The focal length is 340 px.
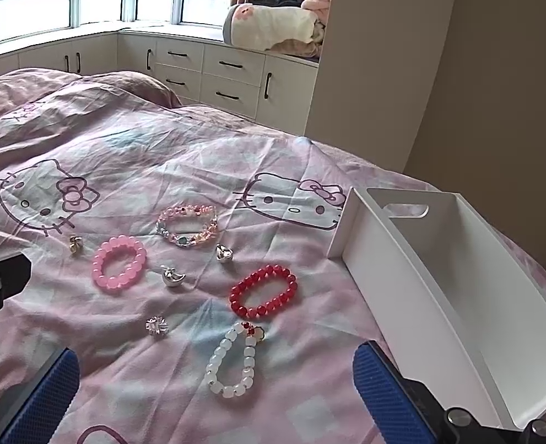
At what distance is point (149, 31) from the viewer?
167.2cm

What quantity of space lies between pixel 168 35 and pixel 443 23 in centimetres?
143.4

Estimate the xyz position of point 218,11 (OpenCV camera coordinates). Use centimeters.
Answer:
(-32.7, -152.9, 208.7)

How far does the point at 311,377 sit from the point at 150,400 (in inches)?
5.60

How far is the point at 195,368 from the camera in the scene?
0.27 metres

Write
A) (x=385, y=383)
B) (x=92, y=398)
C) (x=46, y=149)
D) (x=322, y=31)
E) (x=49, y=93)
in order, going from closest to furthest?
(x=385, y=383) → (x=92, y=398) → (x=46, y=149) → (x=49, y=93) → (x=322, y=31)

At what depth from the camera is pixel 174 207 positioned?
44.6 cm

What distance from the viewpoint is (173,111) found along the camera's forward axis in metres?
0.68

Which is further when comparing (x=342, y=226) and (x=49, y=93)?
(x=49, y=93)

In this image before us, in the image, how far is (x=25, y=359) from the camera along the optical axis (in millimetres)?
223

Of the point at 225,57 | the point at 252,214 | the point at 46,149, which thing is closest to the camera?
the point at 252,214

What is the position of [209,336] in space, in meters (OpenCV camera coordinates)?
(-0.058, 0.107, 0.300)

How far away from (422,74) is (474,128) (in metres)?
0.26

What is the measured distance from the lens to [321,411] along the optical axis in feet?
0.83

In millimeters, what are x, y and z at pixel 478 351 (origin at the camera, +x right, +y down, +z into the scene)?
(159, 90, 207)

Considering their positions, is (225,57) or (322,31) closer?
(322,31)

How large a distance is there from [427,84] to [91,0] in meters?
2.55

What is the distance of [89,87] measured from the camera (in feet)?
2.09

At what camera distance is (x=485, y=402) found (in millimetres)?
180

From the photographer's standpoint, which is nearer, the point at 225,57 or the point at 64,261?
the point at 64,261

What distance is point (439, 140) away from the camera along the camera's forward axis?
1023 mm

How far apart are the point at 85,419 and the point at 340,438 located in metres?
0.21

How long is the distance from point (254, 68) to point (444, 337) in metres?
1.53
